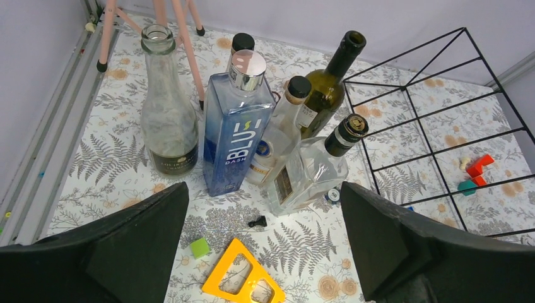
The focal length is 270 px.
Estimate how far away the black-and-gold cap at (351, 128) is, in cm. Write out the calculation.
Real size ~ 3.1 cm
Endpoints: (342, 137), (364, 118)
Apparent size = sqrt((364 - 342)**2 + (137 - 118)**2) = 29 px
Depth = focal length * real size / apparent size = 270 * 3.1 / 29 = 28.9 cm
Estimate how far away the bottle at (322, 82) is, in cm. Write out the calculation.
Real size ~ 6.5 cm
Endpoints: (306, 76), (344, 91)
Apparent size = sqrt((344 - 306)**2 + (91 - 76)**2) = 41 px
Depth = focal length * real size / apparent size = 270 * 6.5 / 41 = 42.8 cm
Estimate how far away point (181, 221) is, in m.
0.14
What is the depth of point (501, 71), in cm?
83.6
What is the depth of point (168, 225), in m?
0.12
